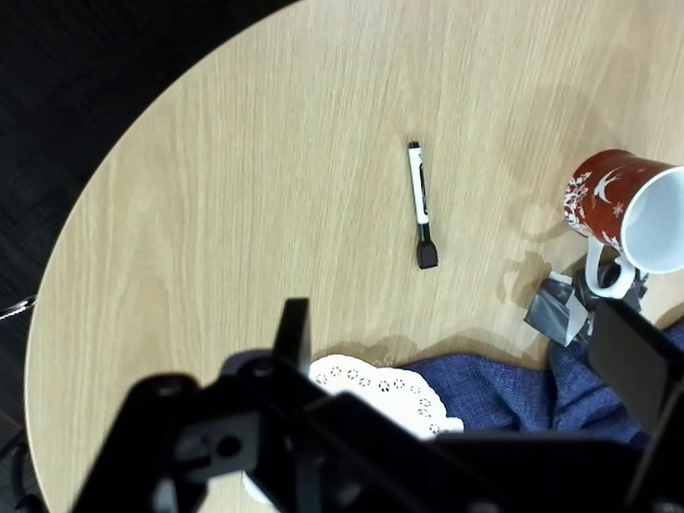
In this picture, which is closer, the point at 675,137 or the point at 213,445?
the point at 213,445

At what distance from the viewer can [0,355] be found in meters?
1.246

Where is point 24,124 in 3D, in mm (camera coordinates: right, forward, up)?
(-640, 1070, 267)

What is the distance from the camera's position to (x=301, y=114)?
445 millimetres

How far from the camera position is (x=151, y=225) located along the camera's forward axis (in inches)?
18.07

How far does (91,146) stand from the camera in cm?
110.1

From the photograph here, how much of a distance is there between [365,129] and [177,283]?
21.9cm

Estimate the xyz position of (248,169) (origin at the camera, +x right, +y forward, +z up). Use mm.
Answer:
(-81, 455, 75)

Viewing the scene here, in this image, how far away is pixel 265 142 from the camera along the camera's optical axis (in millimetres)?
449

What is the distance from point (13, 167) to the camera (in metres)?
1.093

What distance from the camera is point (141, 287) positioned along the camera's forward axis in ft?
1.564

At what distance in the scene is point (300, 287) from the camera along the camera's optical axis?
1.633ft

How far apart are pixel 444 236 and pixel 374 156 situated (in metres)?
0.106

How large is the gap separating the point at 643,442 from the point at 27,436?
0.655 meters

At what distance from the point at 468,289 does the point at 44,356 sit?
408 mm

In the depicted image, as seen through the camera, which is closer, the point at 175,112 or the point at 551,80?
the point at 175,112

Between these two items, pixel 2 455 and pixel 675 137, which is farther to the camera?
pixel 2 455

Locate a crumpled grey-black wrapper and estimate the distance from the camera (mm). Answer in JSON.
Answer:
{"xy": [558, 310], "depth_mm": 500}

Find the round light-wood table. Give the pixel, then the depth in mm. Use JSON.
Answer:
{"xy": [189, 235], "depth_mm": 467}
